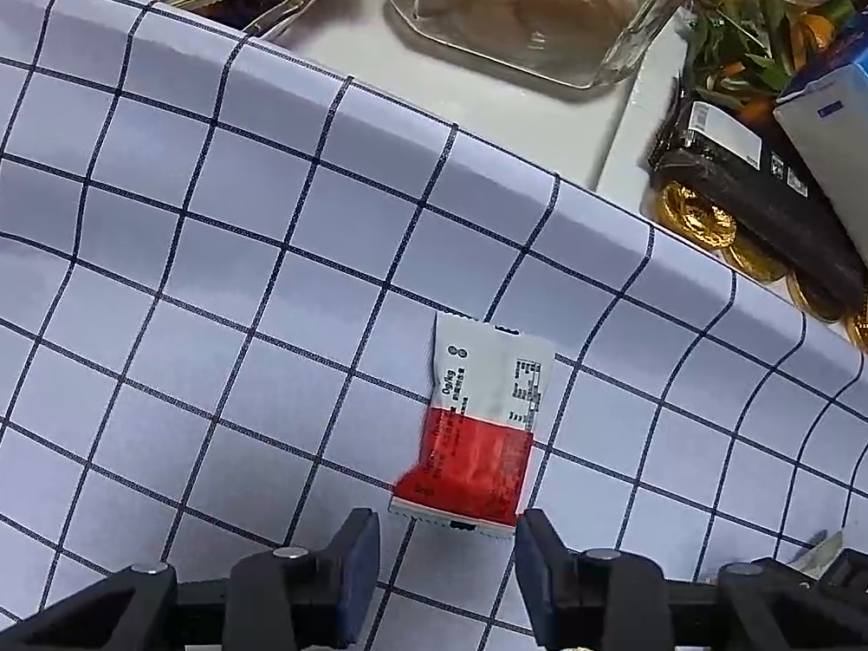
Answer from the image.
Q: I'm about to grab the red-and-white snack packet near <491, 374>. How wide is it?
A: 4.1 centimetres.
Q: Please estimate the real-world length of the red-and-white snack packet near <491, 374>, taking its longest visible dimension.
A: 7.5 centimetres.
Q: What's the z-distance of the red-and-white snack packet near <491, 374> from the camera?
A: 23.7 centimetres.
